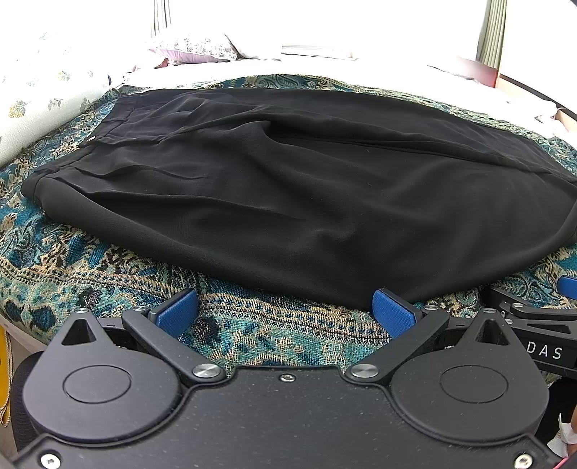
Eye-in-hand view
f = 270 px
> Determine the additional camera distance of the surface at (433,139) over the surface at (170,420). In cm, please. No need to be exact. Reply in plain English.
The surface at (433,139) sits 26 centimetres further back.
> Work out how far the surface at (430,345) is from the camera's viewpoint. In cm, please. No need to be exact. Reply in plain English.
Roughly 7 centimetres.
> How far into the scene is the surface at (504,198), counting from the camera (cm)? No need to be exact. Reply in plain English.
About 23 centimetres.
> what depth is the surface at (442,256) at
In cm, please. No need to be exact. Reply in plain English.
Approximately 17 centimetres.
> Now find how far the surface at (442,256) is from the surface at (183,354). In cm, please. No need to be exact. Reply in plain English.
My estimate is 18 centimetres.
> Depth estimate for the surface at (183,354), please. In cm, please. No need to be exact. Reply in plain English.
7 centimetres from the camera.
